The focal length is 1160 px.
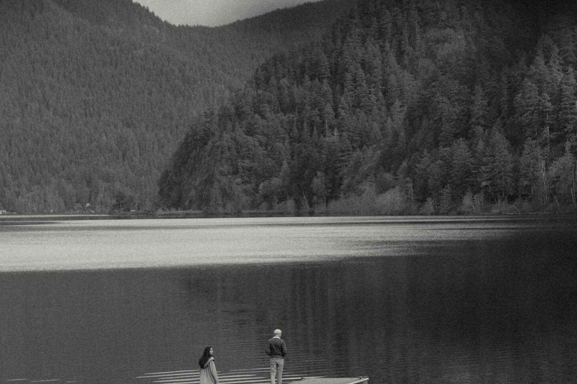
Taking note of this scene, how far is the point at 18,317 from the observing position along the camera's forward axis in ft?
252

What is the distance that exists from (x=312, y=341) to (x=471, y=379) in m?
15.7

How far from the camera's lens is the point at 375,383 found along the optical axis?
47.9 meters

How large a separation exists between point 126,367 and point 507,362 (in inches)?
695

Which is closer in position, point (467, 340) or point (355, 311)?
point (467, 340)

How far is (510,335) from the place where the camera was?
203 feet

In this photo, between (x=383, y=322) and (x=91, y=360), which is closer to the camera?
(x=91, y=360)

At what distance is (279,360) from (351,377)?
8.01 meters

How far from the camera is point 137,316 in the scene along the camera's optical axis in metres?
75.7

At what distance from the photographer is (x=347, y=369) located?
52.1 meters

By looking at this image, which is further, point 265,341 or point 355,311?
point 355,311

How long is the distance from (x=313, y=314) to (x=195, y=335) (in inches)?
464

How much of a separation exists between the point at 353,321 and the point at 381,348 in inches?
469

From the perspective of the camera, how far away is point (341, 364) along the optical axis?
53570mm

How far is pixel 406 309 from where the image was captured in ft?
251

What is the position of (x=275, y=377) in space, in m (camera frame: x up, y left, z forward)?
(-6.69, 0.47, 41.66)

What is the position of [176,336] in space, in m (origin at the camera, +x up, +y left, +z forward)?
(-8.07, 6.24, 64.47)

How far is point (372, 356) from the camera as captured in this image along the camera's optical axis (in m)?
56.2

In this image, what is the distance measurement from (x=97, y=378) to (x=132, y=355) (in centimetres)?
741

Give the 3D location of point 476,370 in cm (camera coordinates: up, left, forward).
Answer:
(-783, -822, 5017)

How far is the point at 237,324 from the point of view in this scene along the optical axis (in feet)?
229
